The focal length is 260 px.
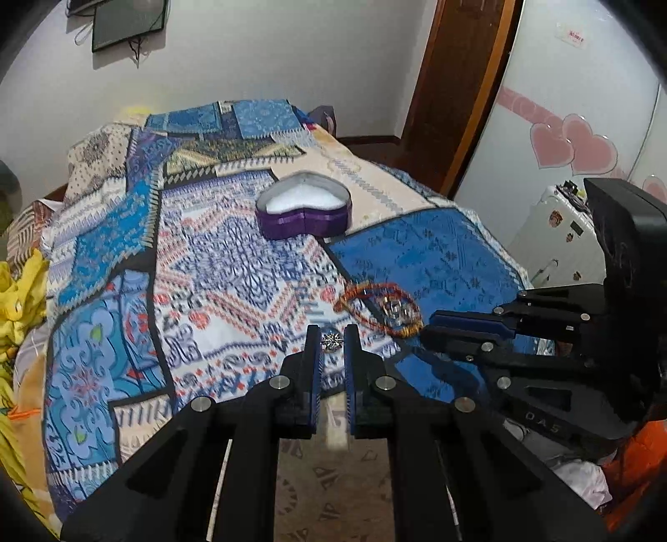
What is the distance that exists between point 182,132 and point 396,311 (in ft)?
2.528

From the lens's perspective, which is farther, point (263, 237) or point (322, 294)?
point (263, 237)

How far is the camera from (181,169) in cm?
32.7

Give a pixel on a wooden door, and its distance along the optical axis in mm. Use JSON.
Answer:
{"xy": [455, 92], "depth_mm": 1426}

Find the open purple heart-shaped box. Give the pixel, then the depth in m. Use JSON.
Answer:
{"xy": [304, 211], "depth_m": 0.249}

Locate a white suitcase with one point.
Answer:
[559,234]

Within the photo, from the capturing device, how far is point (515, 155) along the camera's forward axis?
866mm

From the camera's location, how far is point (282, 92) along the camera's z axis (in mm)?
1328

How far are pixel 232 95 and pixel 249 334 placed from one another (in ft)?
5.103

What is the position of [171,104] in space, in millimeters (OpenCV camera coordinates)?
(-896, -906, 983)

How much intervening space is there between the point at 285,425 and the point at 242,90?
1.652m

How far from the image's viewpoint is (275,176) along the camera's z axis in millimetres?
359

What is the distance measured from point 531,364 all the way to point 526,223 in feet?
2.888

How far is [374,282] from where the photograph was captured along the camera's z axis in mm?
229

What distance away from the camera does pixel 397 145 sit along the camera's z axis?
2.180 metres

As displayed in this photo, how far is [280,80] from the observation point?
1.257 m

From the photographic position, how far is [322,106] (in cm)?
139.1

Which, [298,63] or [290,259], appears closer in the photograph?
[290,259]

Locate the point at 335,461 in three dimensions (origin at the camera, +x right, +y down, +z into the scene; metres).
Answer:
(0.001, 0.108, 0.115)
